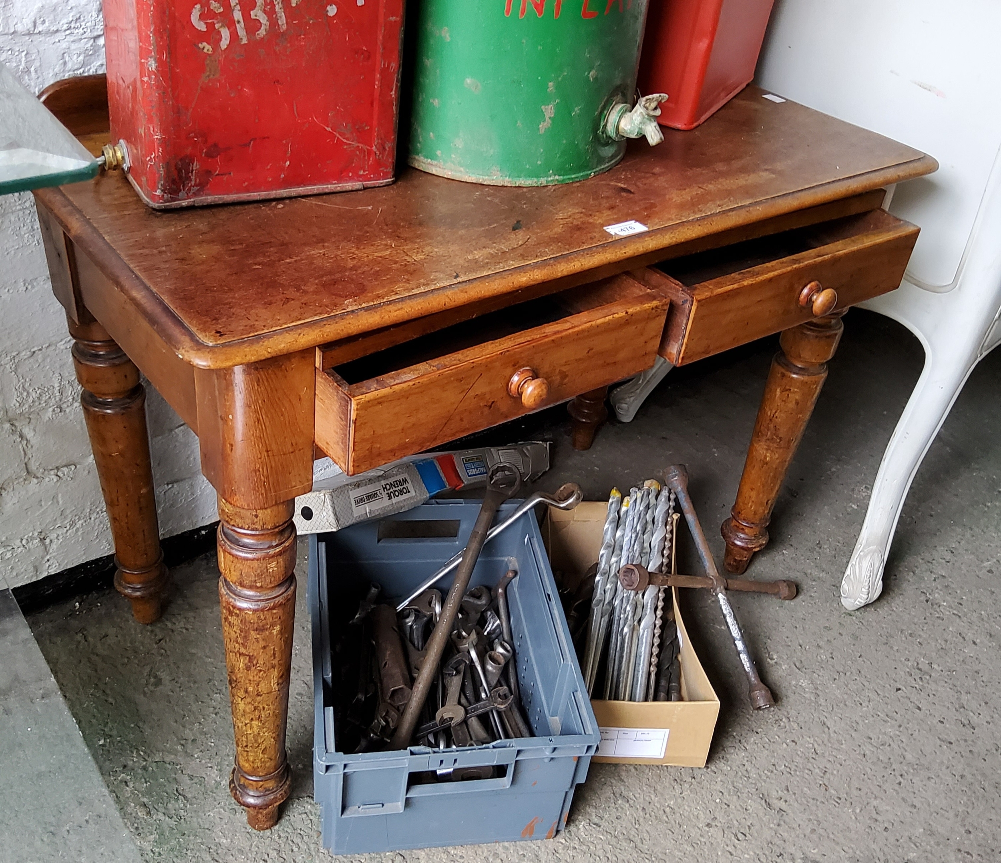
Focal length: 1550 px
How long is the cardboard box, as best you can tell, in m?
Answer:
0.44 m
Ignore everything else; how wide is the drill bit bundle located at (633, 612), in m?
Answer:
0.13 m
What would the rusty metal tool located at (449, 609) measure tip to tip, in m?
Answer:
0.47 m
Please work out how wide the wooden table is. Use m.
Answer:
1.15 m
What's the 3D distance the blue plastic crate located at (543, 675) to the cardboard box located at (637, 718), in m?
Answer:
0.16 m
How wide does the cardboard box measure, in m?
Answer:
0.18 m
